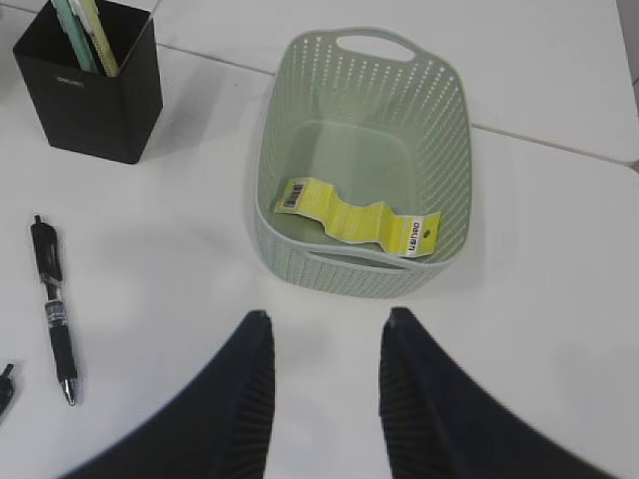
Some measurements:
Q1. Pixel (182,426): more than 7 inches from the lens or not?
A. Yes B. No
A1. B.

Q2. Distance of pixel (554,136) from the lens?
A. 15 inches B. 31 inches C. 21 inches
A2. C.

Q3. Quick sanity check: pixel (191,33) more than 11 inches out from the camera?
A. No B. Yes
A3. B.

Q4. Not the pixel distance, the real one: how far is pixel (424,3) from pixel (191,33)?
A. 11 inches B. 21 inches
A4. A.

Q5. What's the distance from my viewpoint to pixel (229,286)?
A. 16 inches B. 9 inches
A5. A.

